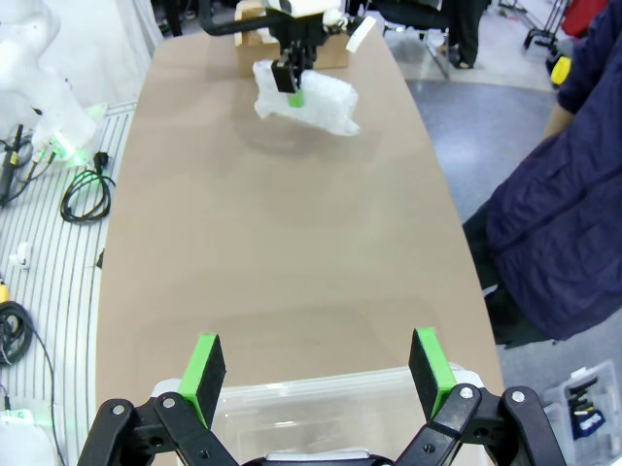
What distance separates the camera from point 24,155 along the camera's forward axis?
798mm

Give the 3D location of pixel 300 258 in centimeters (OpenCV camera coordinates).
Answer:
(-1.7, 2.7, 52.4)

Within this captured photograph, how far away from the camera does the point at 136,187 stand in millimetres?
585

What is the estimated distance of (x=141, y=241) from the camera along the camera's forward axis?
1.760 feet

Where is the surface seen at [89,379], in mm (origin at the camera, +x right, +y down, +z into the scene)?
(-427, 267, 552)

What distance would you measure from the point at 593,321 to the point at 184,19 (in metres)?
3.16

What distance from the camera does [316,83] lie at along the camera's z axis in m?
0.52

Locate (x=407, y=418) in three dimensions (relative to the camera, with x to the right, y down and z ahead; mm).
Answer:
(128, 239, 421)

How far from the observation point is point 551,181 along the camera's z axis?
477 mm

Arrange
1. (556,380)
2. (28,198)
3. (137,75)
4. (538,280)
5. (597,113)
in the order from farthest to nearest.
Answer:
(137,75), (556,380), (28,198), (538,280), (597,113)

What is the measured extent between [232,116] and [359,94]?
0.26 meters

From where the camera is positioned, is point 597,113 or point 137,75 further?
point 137,75

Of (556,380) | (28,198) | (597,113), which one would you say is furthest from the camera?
(556,380)

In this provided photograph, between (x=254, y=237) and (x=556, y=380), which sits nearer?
(x=254, y=237)

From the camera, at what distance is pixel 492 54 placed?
2340 millimetres

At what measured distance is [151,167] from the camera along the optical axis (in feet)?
1.98

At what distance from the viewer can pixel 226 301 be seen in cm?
49.3

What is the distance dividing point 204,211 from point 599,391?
5.856 feet

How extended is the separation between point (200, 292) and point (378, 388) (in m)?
0.28

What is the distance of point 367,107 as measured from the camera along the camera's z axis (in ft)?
2.21

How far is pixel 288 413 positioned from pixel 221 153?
1.468 feet

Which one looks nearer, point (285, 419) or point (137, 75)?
point (285, 419)

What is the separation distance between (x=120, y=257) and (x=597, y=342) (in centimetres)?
201.3
